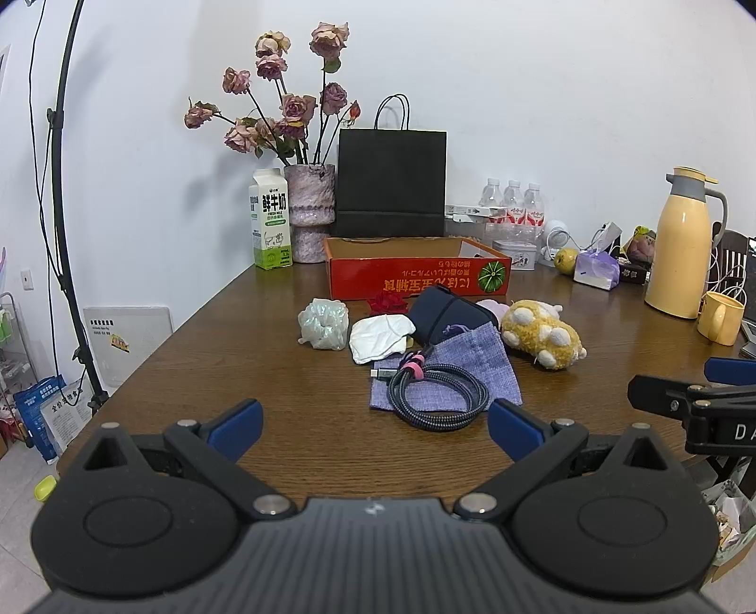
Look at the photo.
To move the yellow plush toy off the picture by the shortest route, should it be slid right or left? right
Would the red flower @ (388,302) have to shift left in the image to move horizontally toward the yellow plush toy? no
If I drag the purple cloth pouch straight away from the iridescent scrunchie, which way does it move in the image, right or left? right
